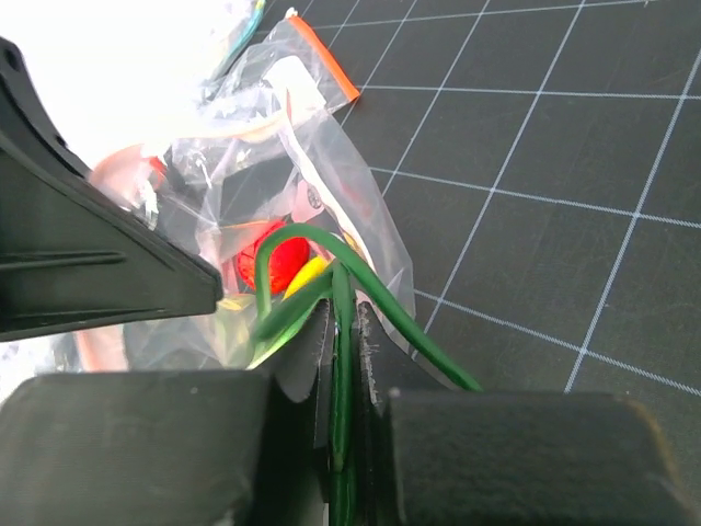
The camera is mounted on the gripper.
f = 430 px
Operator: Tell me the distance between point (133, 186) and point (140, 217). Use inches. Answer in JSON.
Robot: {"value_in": 0.5}
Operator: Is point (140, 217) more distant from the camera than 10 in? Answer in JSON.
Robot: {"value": false}
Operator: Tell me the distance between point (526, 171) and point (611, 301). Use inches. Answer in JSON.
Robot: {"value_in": 5.1}
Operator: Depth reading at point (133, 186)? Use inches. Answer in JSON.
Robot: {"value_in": 6.3}
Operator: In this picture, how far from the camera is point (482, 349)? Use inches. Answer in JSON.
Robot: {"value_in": 12.4}
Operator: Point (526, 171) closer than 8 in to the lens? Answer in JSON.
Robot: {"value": false}
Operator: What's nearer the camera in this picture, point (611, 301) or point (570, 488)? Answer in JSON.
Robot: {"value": "point (570, 488)"}
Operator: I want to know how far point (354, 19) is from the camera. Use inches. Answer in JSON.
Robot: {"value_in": 23.2}
